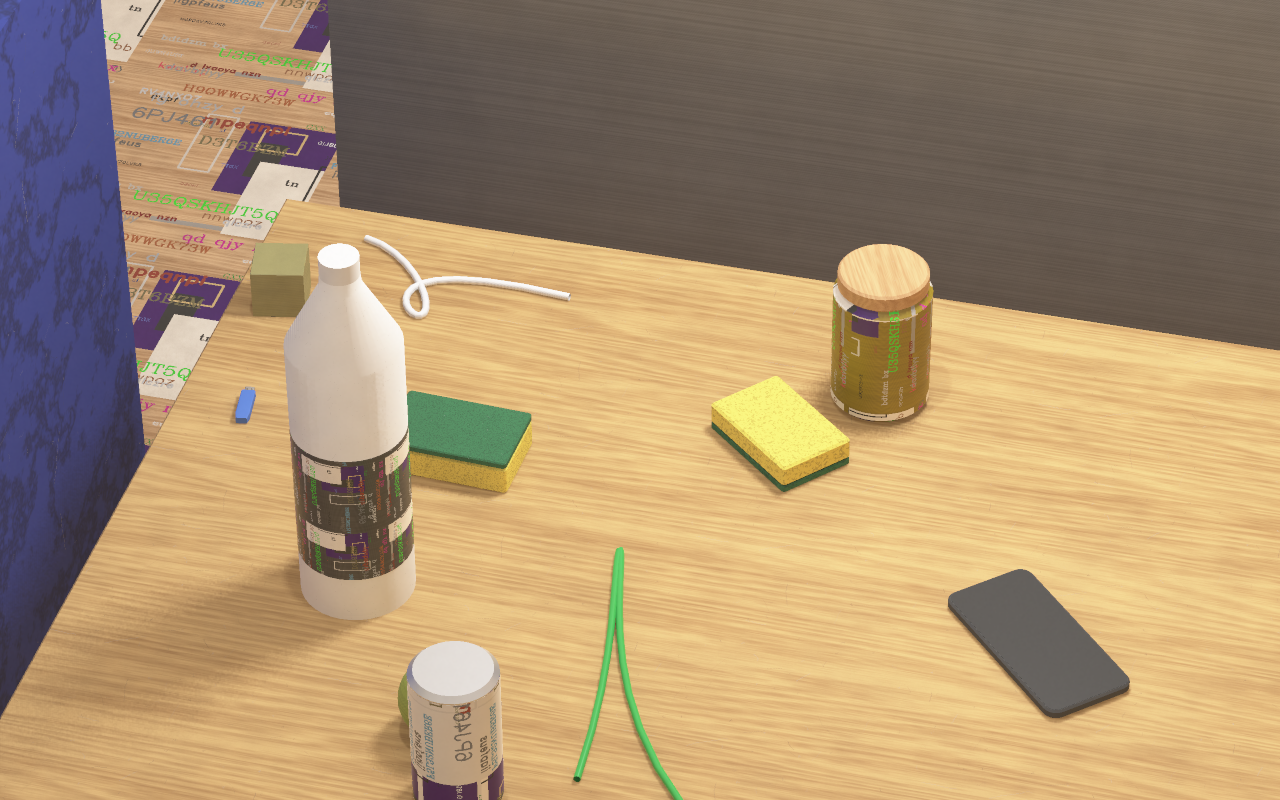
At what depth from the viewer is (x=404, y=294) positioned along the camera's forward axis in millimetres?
3636

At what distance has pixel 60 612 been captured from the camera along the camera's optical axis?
3337 mm

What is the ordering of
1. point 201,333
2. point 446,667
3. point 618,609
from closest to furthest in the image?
point 446,667 < point 618,609 < point 201,333

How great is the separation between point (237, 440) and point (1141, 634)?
736mm

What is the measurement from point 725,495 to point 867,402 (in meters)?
0.14

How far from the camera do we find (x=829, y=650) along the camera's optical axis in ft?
10.82

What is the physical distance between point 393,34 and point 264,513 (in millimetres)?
571

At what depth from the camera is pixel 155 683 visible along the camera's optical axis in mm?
3274

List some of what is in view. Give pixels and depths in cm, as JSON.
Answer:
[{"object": "phone", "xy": [1038, 643], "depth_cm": 329.0}, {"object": "can", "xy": [455, 723], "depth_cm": 309.2}]

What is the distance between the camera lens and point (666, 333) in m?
3.60

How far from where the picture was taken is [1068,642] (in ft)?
10.80

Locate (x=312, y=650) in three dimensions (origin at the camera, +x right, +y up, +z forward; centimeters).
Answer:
(-24.6, -18.8, 330.1)

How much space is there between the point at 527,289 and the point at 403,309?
10.4cm

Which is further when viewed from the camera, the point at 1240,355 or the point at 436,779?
the point at 1240,355

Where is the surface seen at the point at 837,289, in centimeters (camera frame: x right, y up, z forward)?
(15.6, 8.7, 346.5)

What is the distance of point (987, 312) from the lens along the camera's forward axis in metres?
3.62

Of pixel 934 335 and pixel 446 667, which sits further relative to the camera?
pixel 934 335

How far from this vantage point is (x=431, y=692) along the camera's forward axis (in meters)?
3.08
